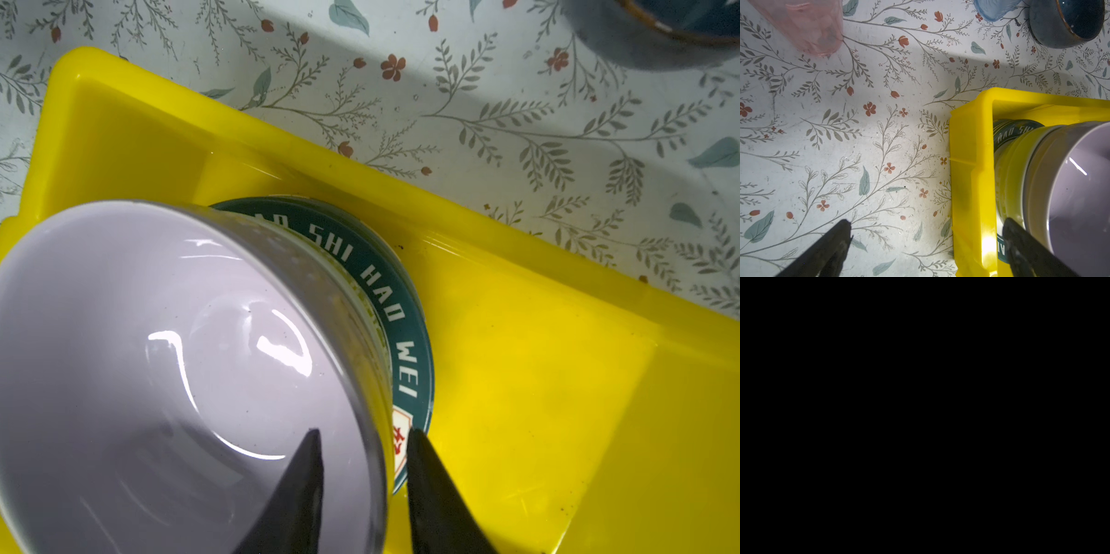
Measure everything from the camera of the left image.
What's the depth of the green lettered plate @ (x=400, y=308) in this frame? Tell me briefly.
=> Somewhere near 179 mm.
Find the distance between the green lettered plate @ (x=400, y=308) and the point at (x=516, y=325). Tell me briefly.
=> About 91 mm.
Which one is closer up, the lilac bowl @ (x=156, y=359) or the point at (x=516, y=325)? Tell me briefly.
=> The lilac bowl @ (x=156, y=359).
